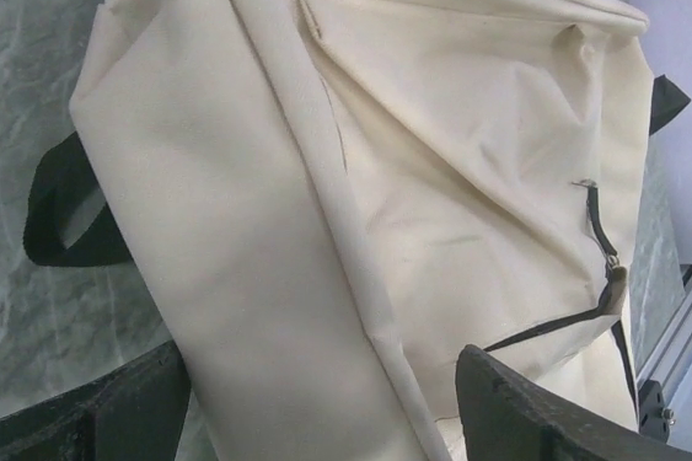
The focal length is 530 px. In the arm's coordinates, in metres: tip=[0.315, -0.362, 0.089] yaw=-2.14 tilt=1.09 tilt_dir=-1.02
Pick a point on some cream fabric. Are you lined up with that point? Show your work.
Cream fabric: at (338, 200)
Going straight down, the gripper lands at: (320, 351)
Gap right in the picture: about 0.001 m
Gap up in the picture: about 0.042 m
Picture right, in the arm's axes = (cos(yaw), sin(yaw)) = (cos(-2.14), sin(-2.14)) = (-0.539, -0.842)
Picture up, in the arm's axes = (-sin(yaw), cos(yaw)) = (0.842, -0.539)
Move = gap right * picture right + gap up * picture up = 0.001 * (-0.539, -0.842) + 0.042 * (0.842, -0.539) = (0.035, -0.023) m
Target = tip + move = (0.315, -0.362) + (0.035, -0.023) = (0.350, -0.385) m
Distance to move = sqrt(0.035^2 + (-0.023)^2) = 0.042 m
Lined up (within 0.02 m)? 0.042 >= 0.02, so no
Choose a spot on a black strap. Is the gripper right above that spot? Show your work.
Black strap: at (63, 181)
Going straight down, the gripper lands at: (320, 351)
Gap right in the picture: about -0.053 m
Gap up in the picture: about 0.051 m
Picture right, in the arm's axes = (cos(yaw), sin(yaw)) = (cos(-2.14), sin(-2.14)) = (-0.539, -0.842)
Picture up, in the arm's axes = (-sin(yaw), cos(yaw)) = (0.842, -0.539)
Move = gap right * picture right + gap up * picture up = -0.053 * (-0.539, -0.842) + 0.051 * (0.842, -0.539) = (0.072, 0.017) m
Target = tip + move = (0.315, -0.362) + (0.072, 0.017) = (0.387, -0.345) m
Distance to move = sqrt(0.072^2 + 0.017^2) = 0.074 m
Lined up (within 0.02 m)? 0.074 >= 0.02, so no
